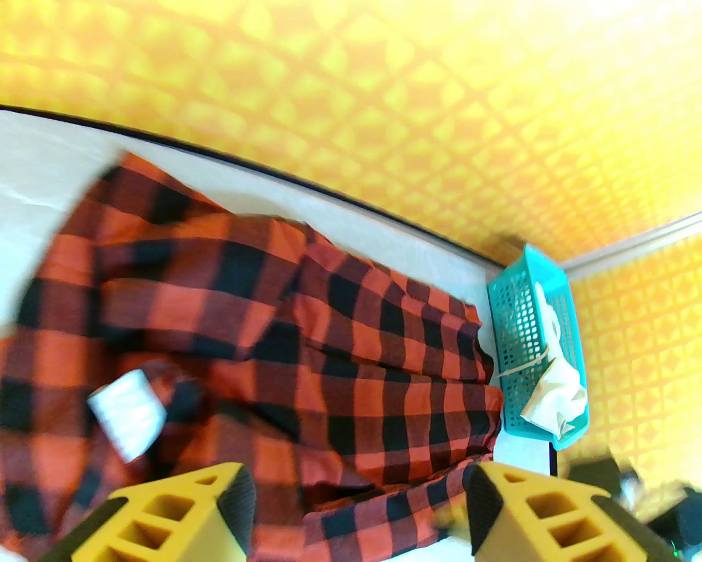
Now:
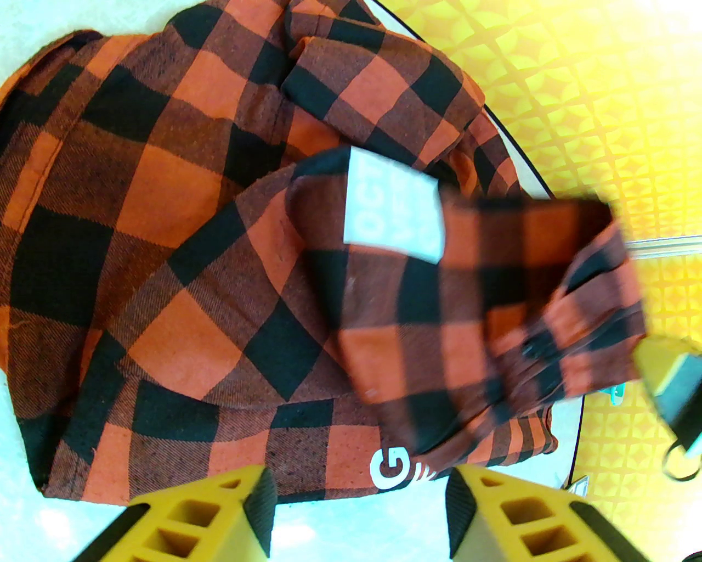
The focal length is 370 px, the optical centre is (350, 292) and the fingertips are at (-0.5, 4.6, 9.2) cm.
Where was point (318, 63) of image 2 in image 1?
[117, 312]
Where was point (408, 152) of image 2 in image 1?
[228, 344]
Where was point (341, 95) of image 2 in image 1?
[145, 326]
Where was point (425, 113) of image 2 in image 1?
[232, 304]
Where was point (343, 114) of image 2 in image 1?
[161, 337]
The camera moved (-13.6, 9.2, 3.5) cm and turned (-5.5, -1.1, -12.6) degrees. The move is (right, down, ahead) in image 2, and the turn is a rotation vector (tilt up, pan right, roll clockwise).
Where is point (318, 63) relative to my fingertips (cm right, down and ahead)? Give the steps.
In image 1: (117, 312)
Lens distortion: too large to triangulate
Estimated depth ≈ 18.5 cm
Right of the camera ≈ -1.9 cm
Down from the camera ≈ -13.5 cm
Offset = (right, down, depth) - fingertips = (-1.9, -13.5, 18.5) - (-0.5, 4.6, 9.2) = (-1.4, -18.1, 9.3) cm
Between the fingers? no
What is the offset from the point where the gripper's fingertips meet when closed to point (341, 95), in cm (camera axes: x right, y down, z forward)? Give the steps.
In image 1: (145, 326)
Lens distortion: too large to triangulate
Estimated depth ≈ 20.4 cm
Right of the camera ≈ -0.5 cm
Down from the camera ≈ -12.2 cm
Offset = (right, down, depth) - fingertips = (-0.5, -12.2, 20.4) - (-0.5, 4.6, 9.2) = (0.0, -16.8, 11.2) cm
Between the fingers? no
